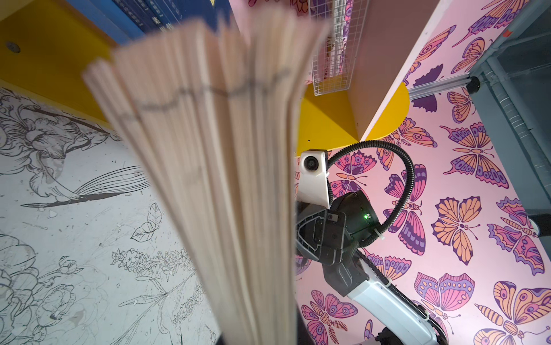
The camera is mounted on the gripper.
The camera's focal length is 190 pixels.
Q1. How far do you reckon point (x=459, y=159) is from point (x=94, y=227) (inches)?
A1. ~42.9 in

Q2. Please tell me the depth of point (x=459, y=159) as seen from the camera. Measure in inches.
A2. ~29.4 in

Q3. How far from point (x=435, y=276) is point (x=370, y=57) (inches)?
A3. ~30.2 in

